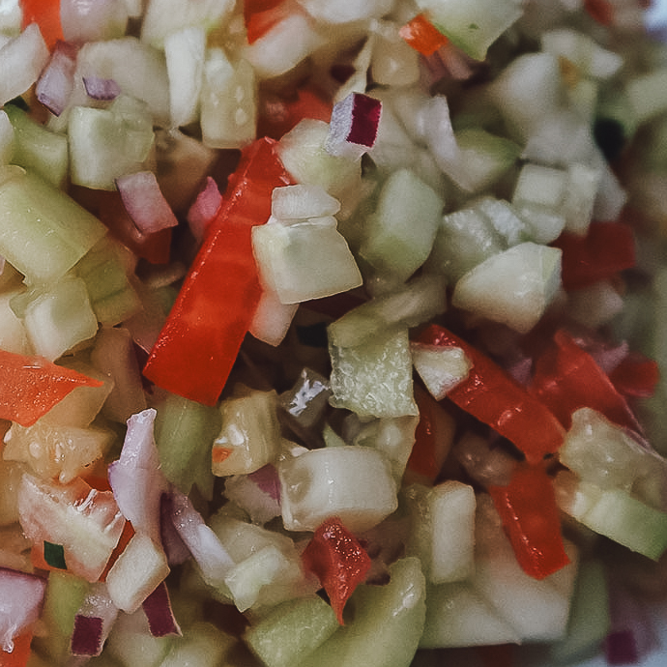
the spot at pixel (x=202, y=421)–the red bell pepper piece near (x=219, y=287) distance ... 2.0 cm
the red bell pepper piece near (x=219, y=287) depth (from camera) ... 20.0 cm
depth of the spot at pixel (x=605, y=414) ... 21.1 cm
